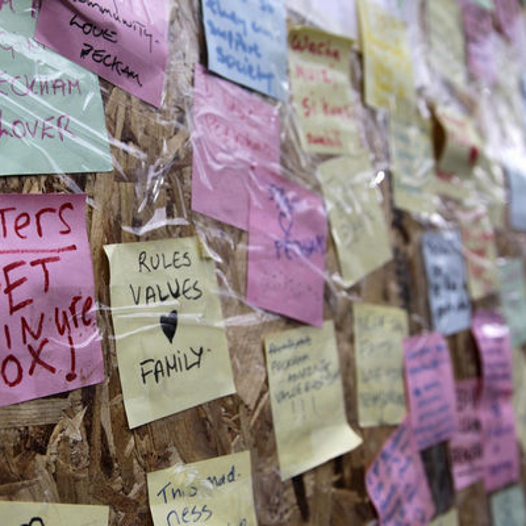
> Let me know the depth of the sticky note with handwriting near (11, 297). Answer in a sentence.
The sticky note with handwriting near (11, 297) sits 370 millimeters from the camera.
> the yellow sticky note near (167, 328) or the blue sticky note near (446, 282) nearer to camera
Answer in a sentence.
Comparing how far the yellow sticky note near (167, 328) and the blue sticky note near (446, 282) are from the camera, the nearer is the yellow sticky note.
> Tell me the depth offset from the surface at (262, 304) to the surface at (506, 251). Answer in a sentence.
Along the optical axis, the surface at (506, 251) is offset behind the surface at (262, 304) by 231 millimeters.
